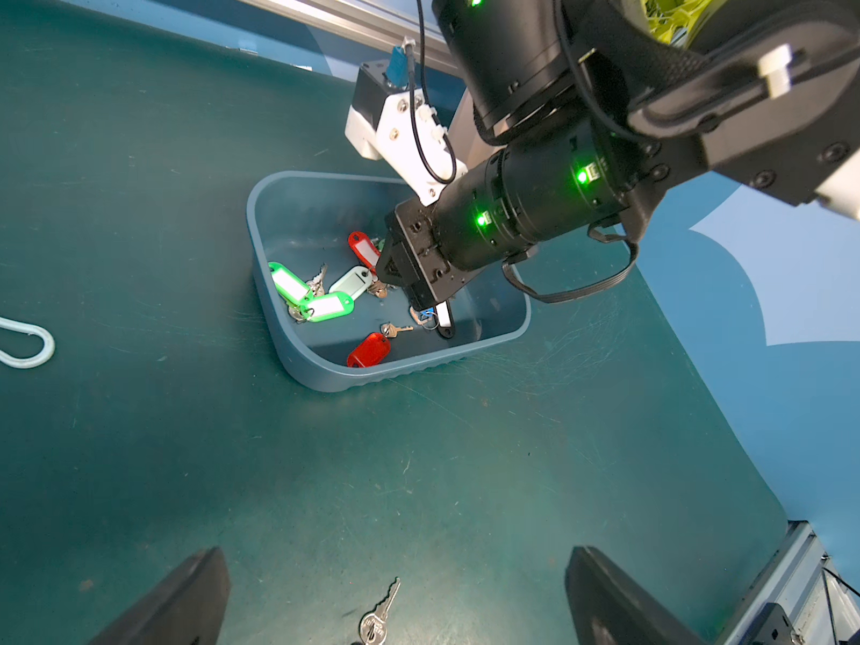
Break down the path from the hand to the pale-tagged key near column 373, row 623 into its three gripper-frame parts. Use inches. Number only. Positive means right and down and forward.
[-0.6, 6.7, 2.8]
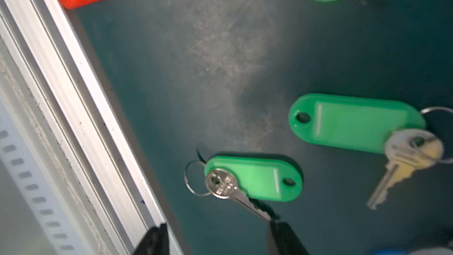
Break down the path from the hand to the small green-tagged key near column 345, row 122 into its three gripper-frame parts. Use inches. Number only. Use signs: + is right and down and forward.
[1.9, -1.1, 1.3]
